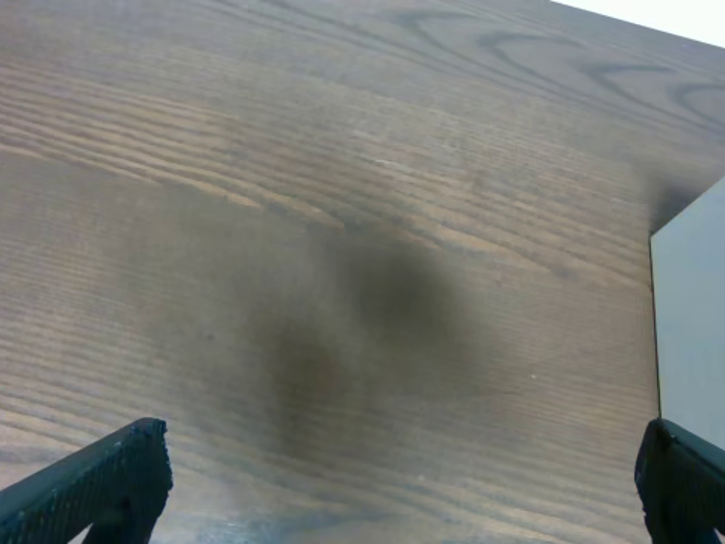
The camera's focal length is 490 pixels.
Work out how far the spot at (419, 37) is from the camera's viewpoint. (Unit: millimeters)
Approx. 472 millimeters.
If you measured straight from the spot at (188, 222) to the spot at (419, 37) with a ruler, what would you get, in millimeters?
Approx. 288 millimeters.
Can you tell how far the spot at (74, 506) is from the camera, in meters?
Approx. 0.076 meters.
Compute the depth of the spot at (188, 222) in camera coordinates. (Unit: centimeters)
Approx. 35.1 centimeters.
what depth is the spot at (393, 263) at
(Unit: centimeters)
Approx. 35.4 centimeters.
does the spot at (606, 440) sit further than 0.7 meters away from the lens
No.
